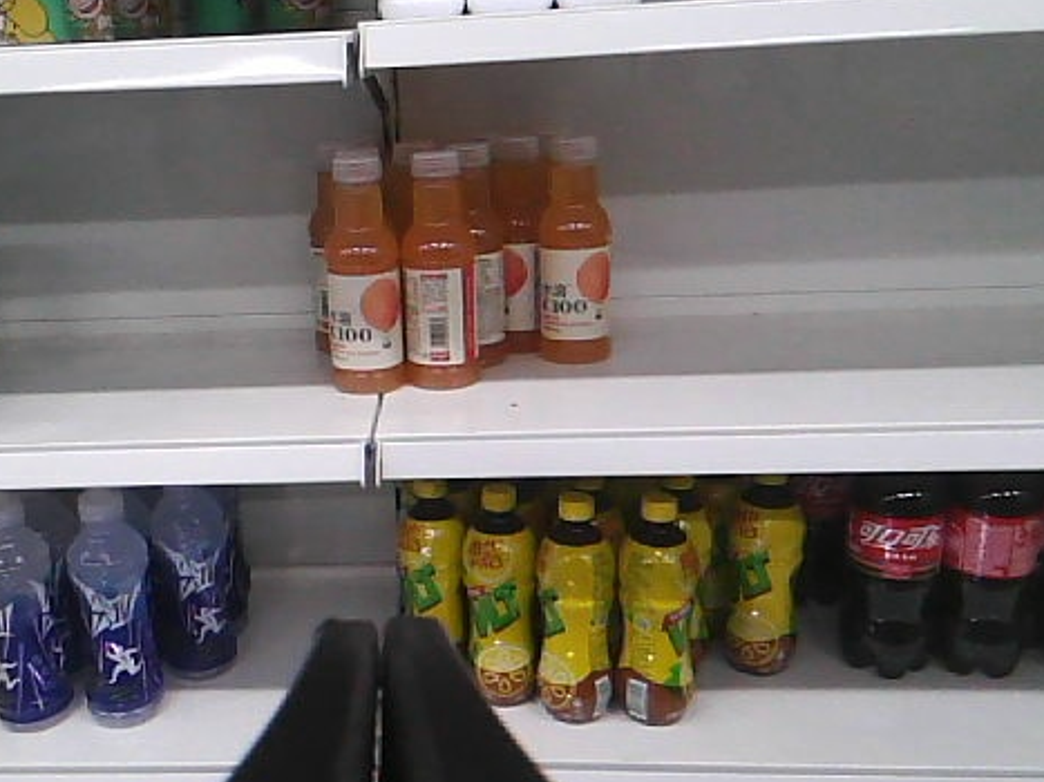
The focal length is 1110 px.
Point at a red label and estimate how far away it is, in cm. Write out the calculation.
Location: (897, 548)
Endpoints: (891, 579), (897, 517)
Span in pixels = sqrt((897 - 891)^2 + (579 - 517)^2) = 62 px
Physical span ≈ 5.7 cm
Depth = focal length * physical span / span in pixels = 1110 * 5.7 / 62 = 102.0 cm
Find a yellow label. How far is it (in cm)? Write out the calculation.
Location: (430, 546)
Endpoints: (403, 579), (461, 579)
Span in pixels = 461 - 403 = 58 px
Physical span ≈ 5.4 cm
Depth = focal length * physical span / span in pixels = 1110 * 5.4 / 58 = 103.3 cm
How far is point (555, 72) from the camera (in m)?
1.08
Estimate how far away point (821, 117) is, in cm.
106.7
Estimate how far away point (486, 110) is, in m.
1.10
